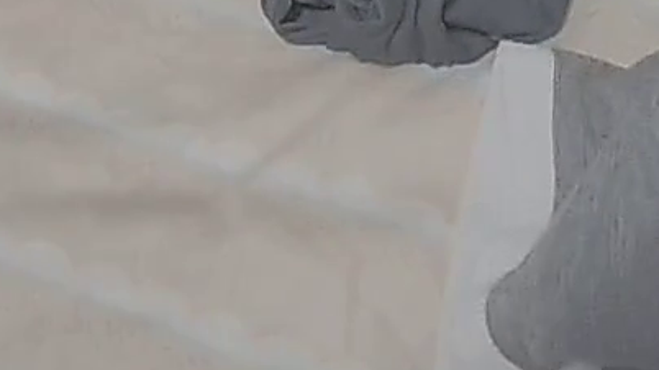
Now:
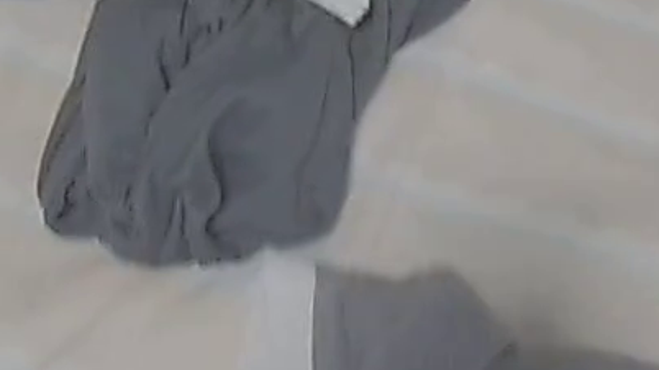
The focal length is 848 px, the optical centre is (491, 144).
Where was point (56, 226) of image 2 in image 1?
[282, 30]
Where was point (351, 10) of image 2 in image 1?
out of view
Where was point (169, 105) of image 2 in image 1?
out of view
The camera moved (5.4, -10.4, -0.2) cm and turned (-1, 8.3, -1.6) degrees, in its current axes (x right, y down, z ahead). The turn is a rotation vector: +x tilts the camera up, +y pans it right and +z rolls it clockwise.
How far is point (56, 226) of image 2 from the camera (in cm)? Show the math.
Match in image 1: (282, 30)
Lens distortion: too large to triangulate
Depth by eye ≈ 37.5 cm
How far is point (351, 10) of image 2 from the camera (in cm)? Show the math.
Match in image 1: out of view, so can't triangulate
Depth by eye ≈ 40.5 cm
